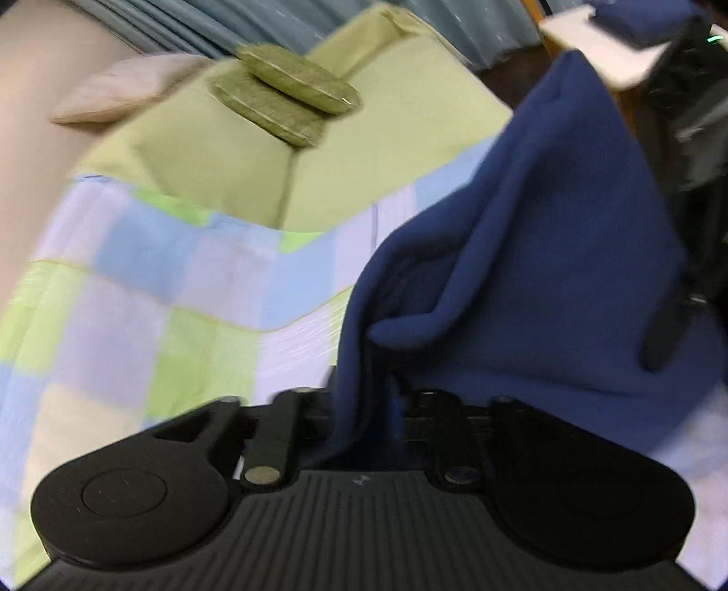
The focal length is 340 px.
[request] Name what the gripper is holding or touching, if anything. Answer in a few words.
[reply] A navy blue cloth
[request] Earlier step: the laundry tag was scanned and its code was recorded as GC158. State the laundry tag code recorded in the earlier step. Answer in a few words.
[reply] GC158
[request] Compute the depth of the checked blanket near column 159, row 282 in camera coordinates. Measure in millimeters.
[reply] 468 millimeters
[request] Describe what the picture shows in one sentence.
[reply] A black gripper holds a navy blue cloth over a bed with pastel checked bedding, with green cushions, a pale pillow and a curtain in the background.
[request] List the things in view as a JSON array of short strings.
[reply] ["navy blue cloth", "black gripper", "checked bedding", "green patterned cushions", "pale pillow", "grey-blue curtain"]
